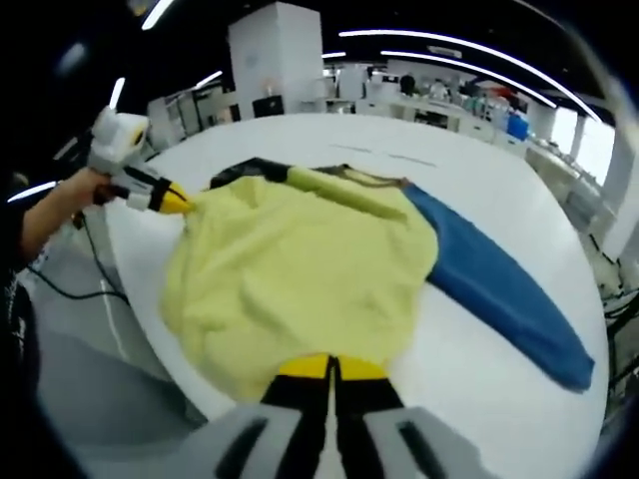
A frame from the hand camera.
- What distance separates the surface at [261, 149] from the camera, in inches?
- 22.4 in
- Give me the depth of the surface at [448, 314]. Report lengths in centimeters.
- 17.2 cm
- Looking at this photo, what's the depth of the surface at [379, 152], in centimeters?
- 46.7 cm
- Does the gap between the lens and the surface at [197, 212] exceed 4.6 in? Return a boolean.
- True
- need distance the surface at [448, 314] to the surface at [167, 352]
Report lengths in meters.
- 0.289 m
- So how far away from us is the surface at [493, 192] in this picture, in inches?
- 13.0 in
